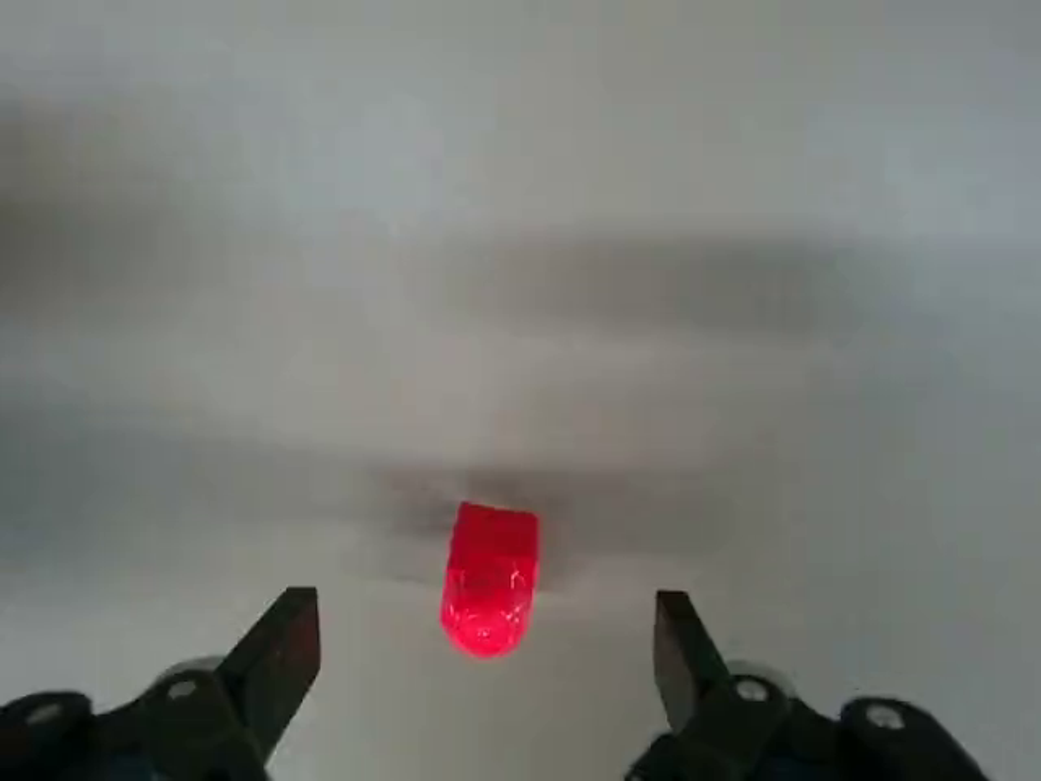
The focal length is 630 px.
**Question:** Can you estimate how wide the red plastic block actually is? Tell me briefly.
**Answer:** Just about 2.8 centimetres.

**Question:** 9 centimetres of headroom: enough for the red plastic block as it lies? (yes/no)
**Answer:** yes

